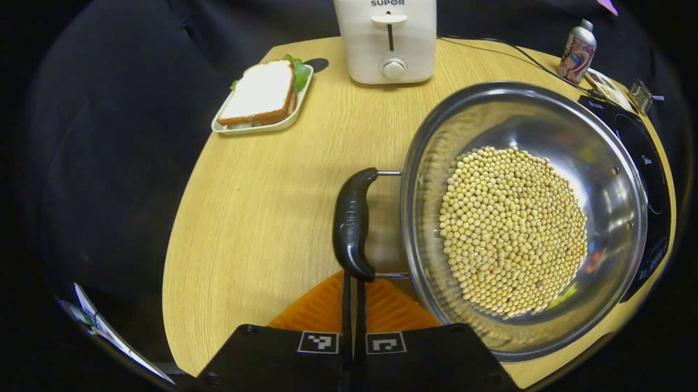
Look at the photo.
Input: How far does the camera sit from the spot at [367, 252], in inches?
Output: About 7 inches.
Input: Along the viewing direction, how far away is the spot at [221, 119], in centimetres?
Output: About 24 centimetres.
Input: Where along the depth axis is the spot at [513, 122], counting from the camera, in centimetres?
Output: About 17 centimetres.
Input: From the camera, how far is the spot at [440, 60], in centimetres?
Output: About 28 centimetres.
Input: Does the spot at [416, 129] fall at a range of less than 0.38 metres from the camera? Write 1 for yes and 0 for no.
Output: 1
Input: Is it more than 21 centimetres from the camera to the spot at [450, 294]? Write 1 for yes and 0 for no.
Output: 0
